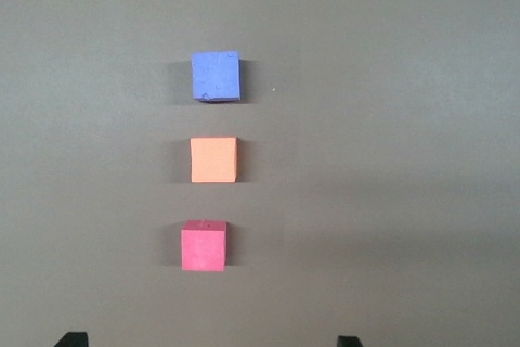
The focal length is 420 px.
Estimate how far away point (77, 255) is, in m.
0.66
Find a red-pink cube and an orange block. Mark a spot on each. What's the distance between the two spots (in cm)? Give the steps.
Red-pink cube: pixel (204, 236), depth ~ 58.9 cm
Orange block: pixel (212, 153), depth ~ 56.6 cm
Gap across the image ~ 11.5 cm
Depth gap = 58.9 - 56.6 = 2.3 cm
Distance = sqrt(gap across the image**2 + depth gap**2) = sqrt(11.5**2 + 2.3**2) = 11.7 cm
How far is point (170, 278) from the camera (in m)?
0.66
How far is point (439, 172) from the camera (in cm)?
62.5
